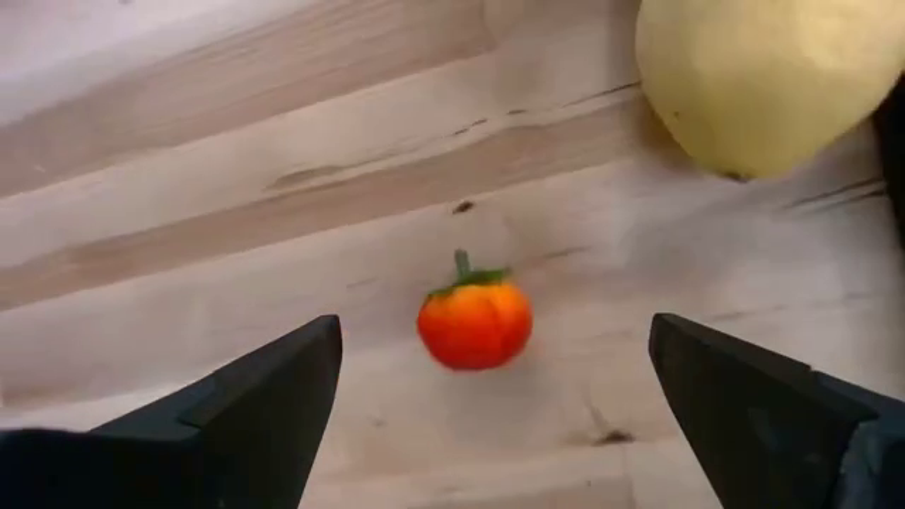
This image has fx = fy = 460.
Query: distance from camera to the small red cherry tomato @ x=477, y=321 (meters)?
Result: 0.130 m
Query: Determine the left-right offset of the pale yellow fruit @ x=764, y=77 from the fingertips. (Unit: meters)
Result: right: 0.052 m
Query: What is the forward (approach-axis) distance from the jaw tips to the pale yellow fruit @ x=764, y=77 (meters)?
Result: 0.005 m
Query: I need to line up with the small red cherry tomato @ x=477, y=321. How far sideways (meters)?
Result: left: 0.006 m
